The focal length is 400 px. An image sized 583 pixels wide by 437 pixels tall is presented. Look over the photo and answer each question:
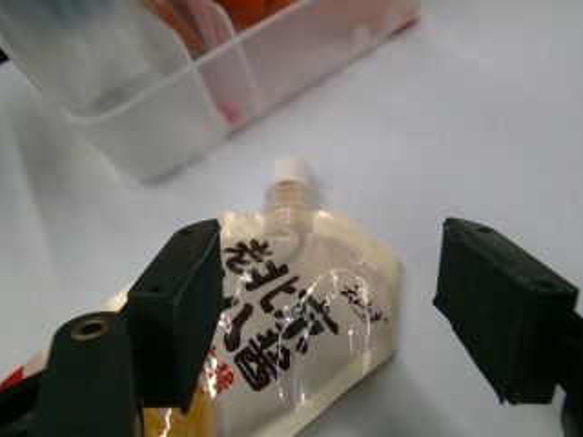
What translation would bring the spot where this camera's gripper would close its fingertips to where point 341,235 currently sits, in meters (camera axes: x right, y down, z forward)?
(0.010, 0.000, 0.045)

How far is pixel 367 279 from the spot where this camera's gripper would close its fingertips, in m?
0.036

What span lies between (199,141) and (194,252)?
0.141m

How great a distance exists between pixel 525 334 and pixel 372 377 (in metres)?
0.072

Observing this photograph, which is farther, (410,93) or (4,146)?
(4,146)

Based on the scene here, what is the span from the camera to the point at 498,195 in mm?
162

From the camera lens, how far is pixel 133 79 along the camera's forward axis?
0.961ft

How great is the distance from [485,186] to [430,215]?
0.090 ft

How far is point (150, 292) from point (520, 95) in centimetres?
20.2

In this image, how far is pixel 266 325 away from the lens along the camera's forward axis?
0.132 meters

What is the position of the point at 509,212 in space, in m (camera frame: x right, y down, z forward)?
(0.087, -0.003, 0.156)

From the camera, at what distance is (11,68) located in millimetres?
362

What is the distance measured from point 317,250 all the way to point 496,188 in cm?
8.1

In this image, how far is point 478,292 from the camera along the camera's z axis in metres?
0.081

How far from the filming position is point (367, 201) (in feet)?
0.578

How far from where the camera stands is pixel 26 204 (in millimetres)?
232

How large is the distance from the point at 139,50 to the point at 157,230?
0.540 feet

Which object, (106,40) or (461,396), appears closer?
(461,396)

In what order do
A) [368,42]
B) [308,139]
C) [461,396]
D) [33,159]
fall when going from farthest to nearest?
[33,159] > [368,42] > [308,139] > [461,396]

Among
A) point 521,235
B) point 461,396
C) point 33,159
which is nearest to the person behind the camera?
point 461,396

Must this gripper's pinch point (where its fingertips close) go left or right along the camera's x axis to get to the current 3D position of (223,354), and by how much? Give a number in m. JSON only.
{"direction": "left", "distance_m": 0.032}

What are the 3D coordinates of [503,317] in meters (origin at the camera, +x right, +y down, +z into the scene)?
(0.039, 0.018, 0.073)

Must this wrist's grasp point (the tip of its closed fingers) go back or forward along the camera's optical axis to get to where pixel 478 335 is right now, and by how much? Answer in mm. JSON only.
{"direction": "back", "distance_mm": 31}

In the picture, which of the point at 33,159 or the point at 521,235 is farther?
the point at 33,159

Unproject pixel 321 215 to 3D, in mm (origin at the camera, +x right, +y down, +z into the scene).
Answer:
(13, -1, 165)

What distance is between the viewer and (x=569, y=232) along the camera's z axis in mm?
145

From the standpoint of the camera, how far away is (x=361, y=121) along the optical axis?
21.0 cm
